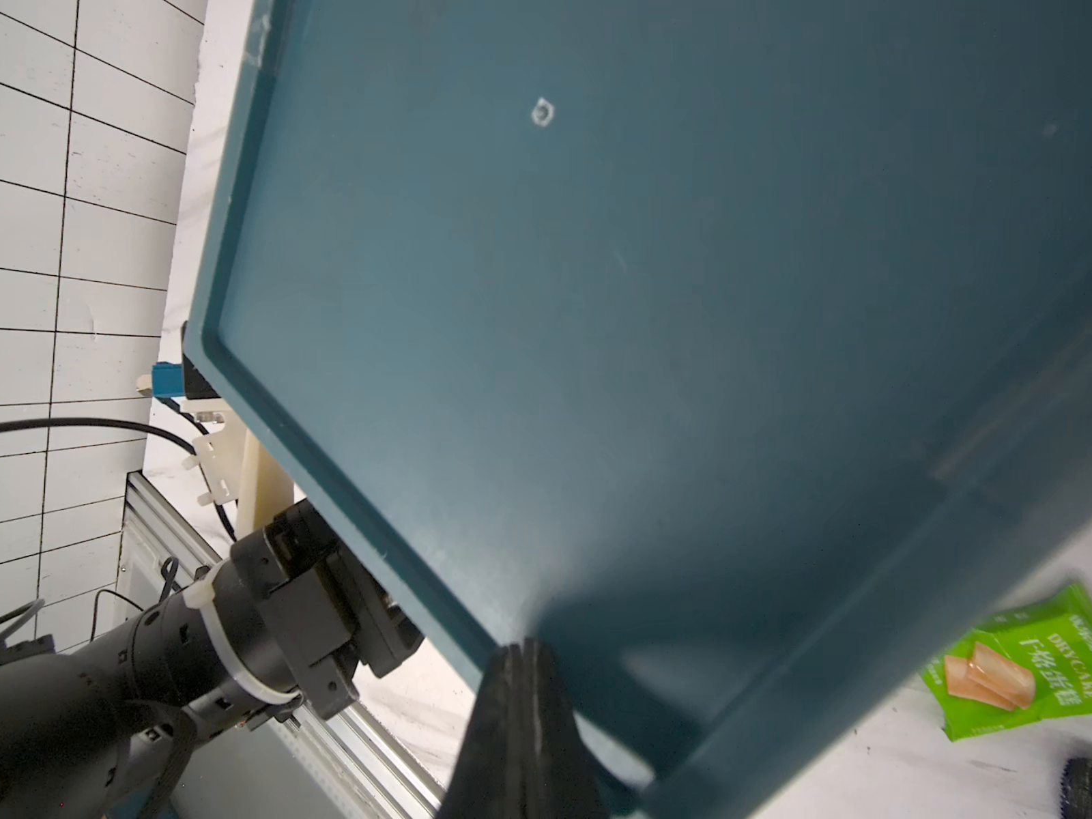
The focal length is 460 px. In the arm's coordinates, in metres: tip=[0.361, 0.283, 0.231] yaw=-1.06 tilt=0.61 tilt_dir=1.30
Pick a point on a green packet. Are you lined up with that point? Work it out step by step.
Green packet: pixel (1032, 662)
Going straight down, the gripper lands at: (530, 666)
Error right in the image: about 0.157 m
Error up in the image: about -0.061 m
Image right, in the arm's axes = (cos(yaw), sin(yaw)) = (cos(-1.06), sin(-1.06)) = (0.489, -0.872)
Image up, in the arm's axes = (-sin(yaw), cos(yaw)) = (0.872, 0.489)
Move = error right * image right + error up * image up = 0.157 * (0.489, -0.872) + (-0.061) * (0.872, 0.489) = (0.024, -0.167) m
New position = tip + move = (0.361, 0.283) + (0.024, -0.167) = (0.385, 0.116) m
Length of the move = sqrt(0.024^2 + (-0.167)^2) = 0.169 m
Lined up (within 0.02 m)? 0.169 >= 0.02, so no
